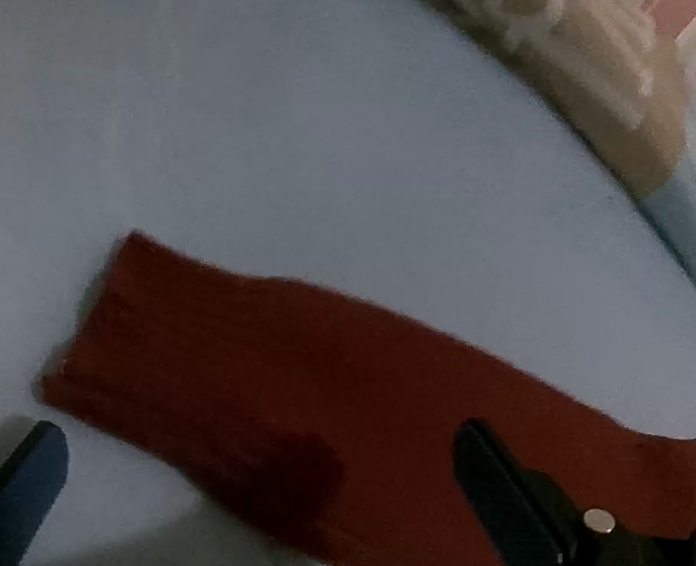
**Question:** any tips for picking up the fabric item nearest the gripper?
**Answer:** Pinch a fold of the cloth between the fingers and lift slowly, since it's soft and lies flat.

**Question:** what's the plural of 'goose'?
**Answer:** Geese

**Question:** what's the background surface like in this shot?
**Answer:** It's a plain, pale grey-blue surface that looks dimly lit.

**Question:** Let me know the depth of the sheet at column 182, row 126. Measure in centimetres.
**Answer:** 19.5 cm

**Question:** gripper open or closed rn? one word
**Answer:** Open

